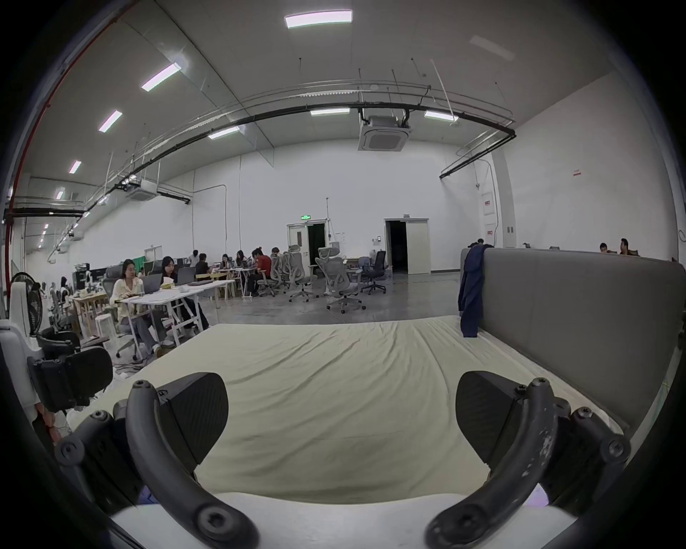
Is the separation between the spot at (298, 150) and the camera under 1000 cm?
yes

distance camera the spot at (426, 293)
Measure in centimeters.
440.7 cm

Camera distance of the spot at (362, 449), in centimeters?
42.0 cm

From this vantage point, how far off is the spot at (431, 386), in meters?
0.655 m

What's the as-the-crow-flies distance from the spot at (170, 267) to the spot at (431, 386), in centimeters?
320.7 cm

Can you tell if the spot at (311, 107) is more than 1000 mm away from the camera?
yes

